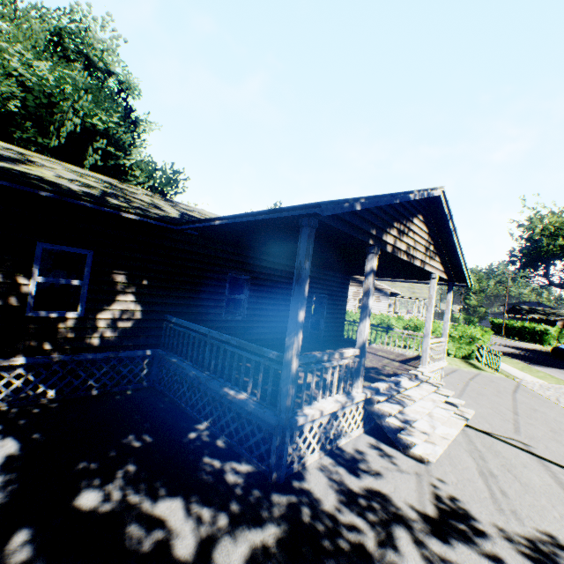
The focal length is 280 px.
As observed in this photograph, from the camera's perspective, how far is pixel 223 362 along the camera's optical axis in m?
7.86

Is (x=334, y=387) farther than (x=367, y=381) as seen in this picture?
No

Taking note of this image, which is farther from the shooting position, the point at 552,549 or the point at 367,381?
the point at 367,381

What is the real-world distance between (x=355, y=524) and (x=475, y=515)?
215 centimetres

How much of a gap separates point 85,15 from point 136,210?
36666 millimetres

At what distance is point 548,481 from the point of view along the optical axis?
5.81 metres

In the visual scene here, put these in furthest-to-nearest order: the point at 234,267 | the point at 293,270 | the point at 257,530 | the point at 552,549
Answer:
1. the point at 293,270
2. the point at 234,267
3. the point at 552,549
4. the point at 257,530

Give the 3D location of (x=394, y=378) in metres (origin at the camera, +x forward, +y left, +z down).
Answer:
(8.20, -3.27, 2.81)

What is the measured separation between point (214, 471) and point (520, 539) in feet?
15.6

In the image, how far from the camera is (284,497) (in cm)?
440

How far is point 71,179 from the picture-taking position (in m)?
7.31

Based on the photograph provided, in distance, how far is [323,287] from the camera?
45.4ft

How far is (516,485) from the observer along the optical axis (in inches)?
218

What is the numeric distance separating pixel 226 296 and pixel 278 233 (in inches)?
161

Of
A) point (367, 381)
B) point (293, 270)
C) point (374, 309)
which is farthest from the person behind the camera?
point (374, 309)

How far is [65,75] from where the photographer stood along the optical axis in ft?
71.2

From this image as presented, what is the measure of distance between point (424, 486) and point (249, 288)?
7378 millimetres

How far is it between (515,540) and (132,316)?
8.65 m

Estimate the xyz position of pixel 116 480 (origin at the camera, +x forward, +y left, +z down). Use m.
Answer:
(4.30, 2.52, 3.03)

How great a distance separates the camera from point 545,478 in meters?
5.93

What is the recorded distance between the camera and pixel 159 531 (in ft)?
11.6

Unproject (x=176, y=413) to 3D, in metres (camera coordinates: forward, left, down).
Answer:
(6.65, 2.48, 3.11)

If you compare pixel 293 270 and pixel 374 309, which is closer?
pixel 293 270
